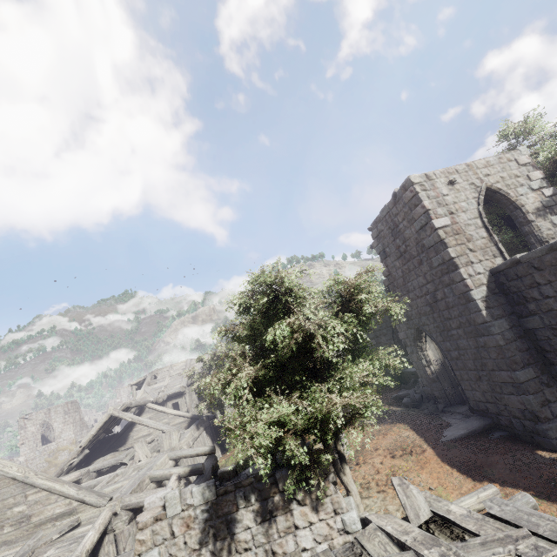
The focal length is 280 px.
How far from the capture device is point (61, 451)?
34.6 m

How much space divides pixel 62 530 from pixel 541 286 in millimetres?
17367

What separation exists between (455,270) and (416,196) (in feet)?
10.8

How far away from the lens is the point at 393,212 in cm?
1284

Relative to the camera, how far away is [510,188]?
37.9 ft

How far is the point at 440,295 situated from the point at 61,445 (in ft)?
150

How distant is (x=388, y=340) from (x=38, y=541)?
1967cm

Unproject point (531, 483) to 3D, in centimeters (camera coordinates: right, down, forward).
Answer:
(688, 558, 758)

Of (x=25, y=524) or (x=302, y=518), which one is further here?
(x=25, y=524)

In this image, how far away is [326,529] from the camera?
259 inches

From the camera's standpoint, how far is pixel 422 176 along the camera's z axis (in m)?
11.4

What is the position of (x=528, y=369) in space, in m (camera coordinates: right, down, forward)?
(8.22, 2.99, 9.15)

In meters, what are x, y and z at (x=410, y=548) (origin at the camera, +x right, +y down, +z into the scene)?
(2.03, 4.15, 4.28)

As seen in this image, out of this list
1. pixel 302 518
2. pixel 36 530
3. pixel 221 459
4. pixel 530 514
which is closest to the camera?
pixel 530 514

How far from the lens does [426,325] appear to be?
12.9 meters

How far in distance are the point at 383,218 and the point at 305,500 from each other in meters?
11.8

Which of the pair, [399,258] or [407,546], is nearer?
[407,546]

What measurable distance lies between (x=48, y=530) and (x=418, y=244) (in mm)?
17344

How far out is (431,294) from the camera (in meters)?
11.9

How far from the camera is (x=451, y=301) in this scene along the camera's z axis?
11.0 meters

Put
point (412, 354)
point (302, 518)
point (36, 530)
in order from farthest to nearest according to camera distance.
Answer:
point (412, 354) → point (36, 530) → point (302, 518)

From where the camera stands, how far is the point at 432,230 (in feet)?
35.6

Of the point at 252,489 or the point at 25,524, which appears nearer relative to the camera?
the point at 252,489
